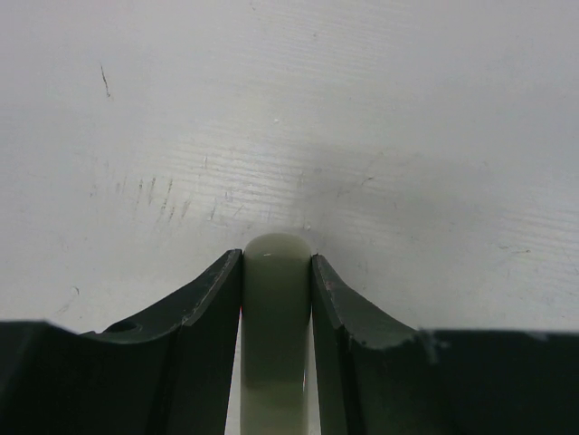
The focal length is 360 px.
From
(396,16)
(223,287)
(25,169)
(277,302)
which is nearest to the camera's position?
(223,287)

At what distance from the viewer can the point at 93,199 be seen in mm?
195

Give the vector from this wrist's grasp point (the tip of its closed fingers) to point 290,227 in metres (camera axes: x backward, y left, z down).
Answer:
(-0.039, -0.007, -0.014)

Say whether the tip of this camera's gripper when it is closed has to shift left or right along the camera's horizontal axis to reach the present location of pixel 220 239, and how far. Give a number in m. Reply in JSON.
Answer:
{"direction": "left", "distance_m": 0.031}

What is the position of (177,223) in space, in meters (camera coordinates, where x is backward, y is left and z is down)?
(-0.193, 0.059, 0.001)

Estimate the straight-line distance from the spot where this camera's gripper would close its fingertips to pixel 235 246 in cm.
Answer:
4.8

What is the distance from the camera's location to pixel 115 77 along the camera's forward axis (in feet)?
0.62

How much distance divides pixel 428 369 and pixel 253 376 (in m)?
0.12

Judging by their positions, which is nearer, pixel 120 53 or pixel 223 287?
pixel 223 287

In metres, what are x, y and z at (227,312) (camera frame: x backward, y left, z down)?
(-0.116, 0.020, 0.029)

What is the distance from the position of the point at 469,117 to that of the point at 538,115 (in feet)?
0.11

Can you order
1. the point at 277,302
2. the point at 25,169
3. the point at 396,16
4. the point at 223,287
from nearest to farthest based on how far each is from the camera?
the point at 223,287 → the point at 277,302 → the point at 396,16 → the point at 25,169

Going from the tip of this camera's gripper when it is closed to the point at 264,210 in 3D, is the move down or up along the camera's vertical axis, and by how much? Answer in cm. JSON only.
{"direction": "up", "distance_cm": 2.3}

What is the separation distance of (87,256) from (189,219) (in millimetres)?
63

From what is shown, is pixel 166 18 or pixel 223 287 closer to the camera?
pixel 223 287

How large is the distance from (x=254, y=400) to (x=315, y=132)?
12.8 centimetres

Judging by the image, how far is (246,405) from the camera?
0.14 meters

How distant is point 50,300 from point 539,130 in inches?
10.94

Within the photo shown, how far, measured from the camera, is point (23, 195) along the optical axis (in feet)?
0.65

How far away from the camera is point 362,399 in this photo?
2.25 inches

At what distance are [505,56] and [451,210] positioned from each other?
3.14 inches

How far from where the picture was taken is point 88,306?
0.20 meters

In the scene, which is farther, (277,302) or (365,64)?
(365,64)

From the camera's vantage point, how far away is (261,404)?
0.472 ft

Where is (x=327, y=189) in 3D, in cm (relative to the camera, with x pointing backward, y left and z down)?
(-18.5, -2.0, -1.6)

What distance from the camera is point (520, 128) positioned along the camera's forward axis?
0.18 meters

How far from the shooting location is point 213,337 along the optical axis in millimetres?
97
